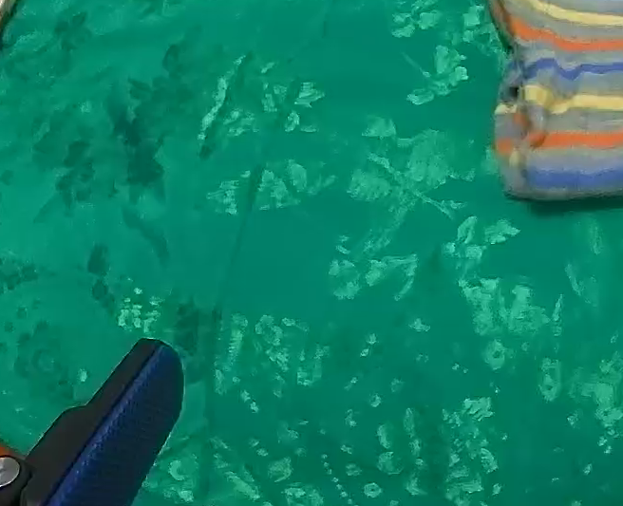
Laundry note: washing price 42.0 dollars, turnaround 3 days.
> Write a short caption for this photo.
A gripper finger reaches over a patterned green cloth with a striped fabric item near the corner.
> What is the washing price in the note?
42.0 dollars
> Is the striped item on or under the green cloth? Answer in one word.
On
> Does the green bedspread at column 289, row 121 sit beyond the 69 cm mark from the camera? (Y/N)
N
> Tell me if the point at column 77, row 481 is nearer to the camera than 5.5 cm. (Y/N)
N
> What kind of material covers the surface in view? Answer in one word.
Fabric
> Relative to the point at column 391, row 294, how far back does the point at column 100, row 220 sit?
approx. 7.0 cm
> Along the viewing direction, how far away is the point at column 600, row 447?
approx. 23.8 cm
